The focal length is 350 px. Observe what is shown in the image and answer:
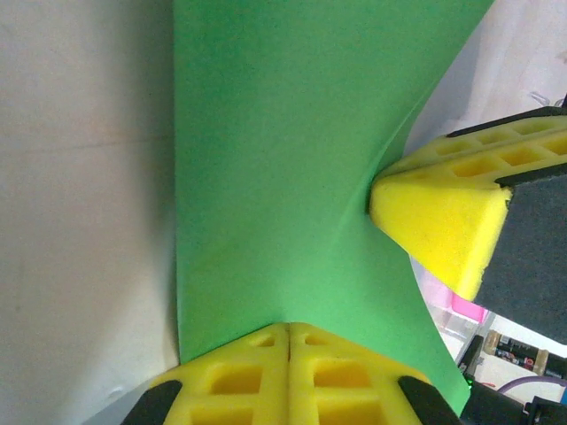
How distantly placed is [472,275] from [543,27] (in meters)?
0.295

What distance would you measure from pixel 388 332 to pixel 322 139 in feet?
0.334

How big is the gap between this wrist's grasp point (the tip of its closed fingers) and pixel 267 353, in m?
0.021

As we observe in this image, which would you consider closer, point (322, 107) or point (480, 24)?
point (322, 107)

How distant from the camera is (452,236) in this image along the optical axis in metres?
0.093

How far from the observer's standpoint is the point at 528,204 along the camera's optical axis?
0.272ft

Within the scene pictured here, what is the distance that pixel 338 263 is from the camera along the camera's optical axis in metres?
0.103

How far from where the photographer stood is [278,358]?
7.1cm

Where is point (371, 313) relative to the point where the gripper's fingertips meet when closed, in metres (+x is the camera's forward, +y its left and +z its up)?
(0.036, -0.031, -0.003)

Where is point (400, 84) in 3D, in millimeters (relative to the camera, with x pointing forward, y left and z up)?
(100, -34, 37)

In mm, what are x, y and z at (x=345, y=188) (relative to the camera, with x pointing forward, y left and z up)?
(95, -17, 7)

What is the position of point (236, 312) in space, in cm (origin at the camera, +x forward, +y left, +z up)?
(7.7, 1.0, -2.2)

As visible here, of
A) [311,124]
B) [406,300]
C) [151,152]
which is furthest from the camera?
[406,300]

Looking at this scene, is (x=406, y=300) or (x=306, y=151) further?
(x=406, y=300)

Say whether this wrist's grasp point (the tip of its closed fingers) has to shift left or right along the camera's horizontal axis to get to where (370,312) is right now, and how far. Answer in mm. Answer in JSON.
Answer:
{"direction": "right", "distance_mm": 31}

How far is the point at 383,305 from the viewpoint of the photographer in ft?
0.447

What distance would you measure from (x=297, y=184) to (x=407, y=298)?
10.3cm

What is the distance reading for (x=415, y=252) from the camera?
0.342 feet

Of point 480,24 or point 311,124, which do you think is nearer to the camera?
point 311,124

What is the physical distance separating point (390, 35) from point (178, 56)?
61 millimetres

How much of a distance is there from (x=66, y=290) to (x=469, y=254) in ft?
0.297

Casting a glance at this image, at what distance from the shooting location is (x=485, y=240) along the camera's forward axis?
88 mm

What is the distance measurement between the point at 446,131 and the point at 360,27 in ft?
0.327

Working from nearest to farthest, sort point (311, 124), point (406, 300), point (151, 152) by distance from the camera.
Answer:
point (151, 152) → point (311, 124) → point (406, 300)

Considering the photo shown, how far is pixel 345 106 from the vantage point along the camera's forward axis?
84mm

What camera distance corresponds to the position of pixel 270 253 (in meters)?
0.079

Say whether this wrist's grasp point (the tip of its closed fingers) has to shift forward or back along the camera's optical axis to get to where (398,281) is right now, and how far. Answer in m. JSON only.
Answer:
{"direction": "forward", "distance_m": 0.048}
